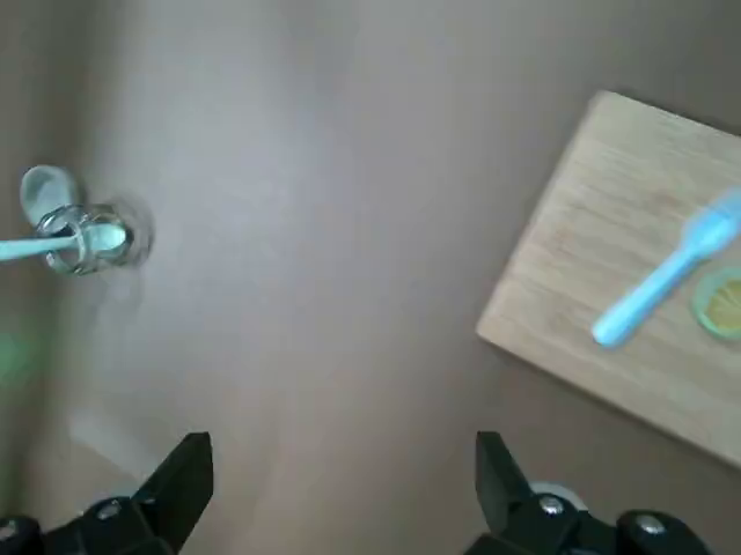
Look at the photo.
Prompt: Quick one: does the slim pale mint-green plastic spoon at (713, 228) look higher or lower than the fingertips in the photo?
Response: higher

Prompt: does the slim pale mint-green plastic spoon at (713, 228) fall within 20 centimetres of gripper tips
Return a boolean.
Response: false

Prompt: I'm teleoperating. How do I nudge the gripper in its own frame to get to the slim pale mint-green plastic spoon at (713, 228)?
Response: 27.7 centimetres right, 7.2 centimetres up, 20.5 centimetres forward

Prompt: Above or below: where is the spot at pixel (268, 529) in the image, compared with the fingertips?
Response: below

